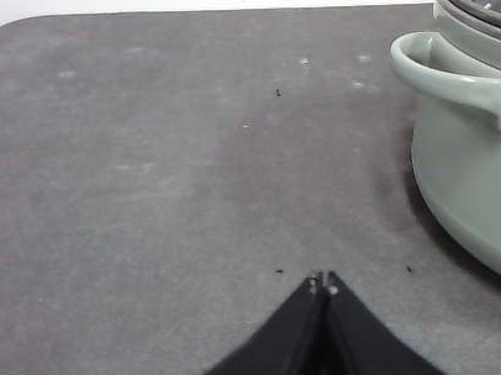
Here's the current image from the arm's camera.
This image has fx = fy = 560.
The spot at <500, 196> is 0.063 m above the table.
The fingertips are 0.115 m off the table.
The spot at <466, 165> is 0.068 m above the table.
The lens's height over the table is 0.208 m.
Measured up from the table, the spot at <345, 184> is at 0.000 m.
